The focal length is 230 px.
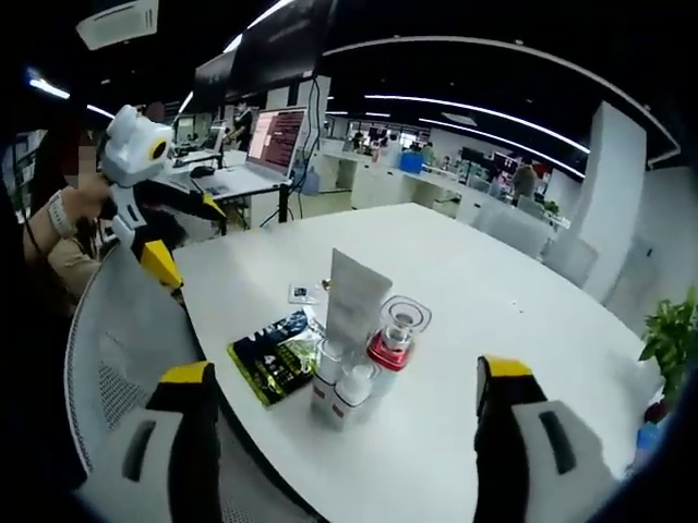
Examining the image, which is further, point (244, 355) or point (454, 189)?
point (454, 189)

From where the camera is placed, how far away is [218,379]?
237 millimetres

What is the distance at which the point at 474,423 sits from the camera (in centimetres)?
21.7

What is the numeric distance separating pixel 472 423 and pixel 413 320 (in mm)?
219

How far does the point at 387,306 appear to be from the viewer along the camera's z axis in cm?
18.0

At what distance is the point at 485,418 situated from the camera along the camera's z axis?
6.0 centimetres

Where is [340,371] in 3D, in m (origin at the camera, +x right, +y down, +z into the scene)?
(-0.005, 0.090, 0.173)

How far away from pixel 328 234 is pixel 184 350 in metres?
0.496

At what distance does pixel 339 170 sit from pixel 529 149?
14.028 ft

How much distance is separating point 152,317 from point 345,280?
355 millimetres

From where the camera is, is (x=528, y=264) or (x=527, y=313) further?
(x=528, y=264)

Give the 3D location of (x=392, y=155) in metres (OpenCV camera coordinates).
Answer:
(0.601, -1.399, 2.778)

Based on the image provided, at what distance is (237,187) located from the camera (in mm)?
565

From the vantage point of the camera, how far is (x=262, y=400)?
0.227 m

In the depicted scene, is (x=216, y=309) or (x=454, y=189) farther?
(x=454, y=189)

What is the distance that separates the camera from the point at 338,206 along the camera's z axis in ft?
10.859

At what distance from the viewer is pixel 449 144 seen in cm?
468.6

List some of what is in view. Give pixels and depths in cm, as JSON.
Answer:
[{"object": "white table", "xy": [514, 328], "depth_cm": 39.5}, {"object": "red-collared pump bottle", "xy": [392, 342], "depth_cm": 17.3}, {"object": "tall white tube", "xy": [354, 295], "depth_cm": 18.7}]
